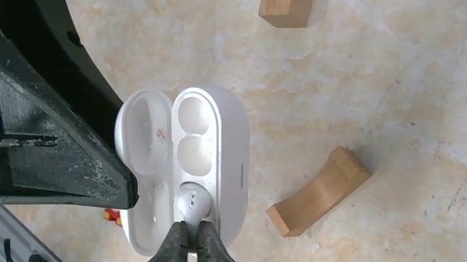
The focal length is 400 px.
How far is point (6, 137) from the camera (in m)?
0.15
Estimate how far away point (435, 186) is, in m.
0.26
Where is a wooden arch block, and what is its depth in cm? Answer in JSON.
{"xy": [344, 173], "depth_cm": 27.8}
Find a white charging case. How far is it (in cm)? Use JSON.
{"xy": [182, 143], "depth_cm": 14.8}
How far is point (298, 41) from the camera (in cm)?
33.6
